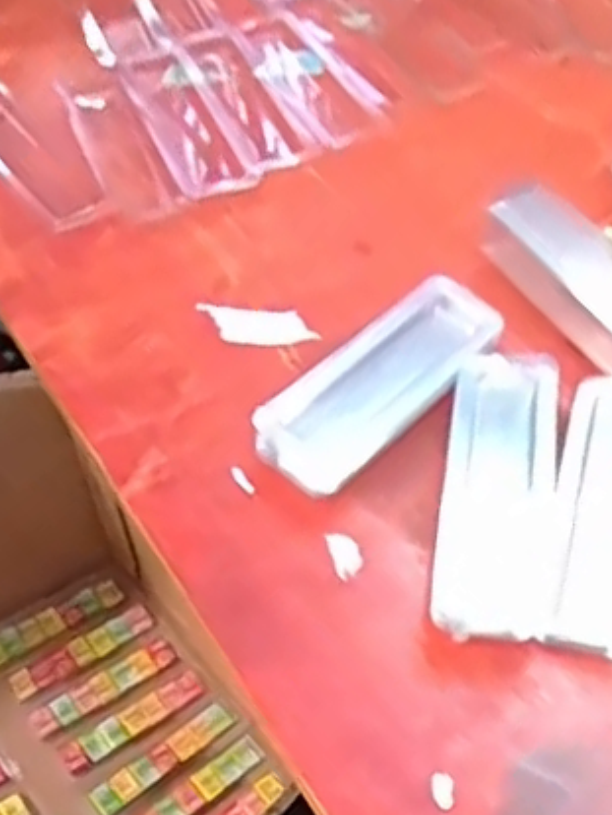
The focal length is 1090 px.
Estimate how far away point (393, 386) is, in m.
0.516
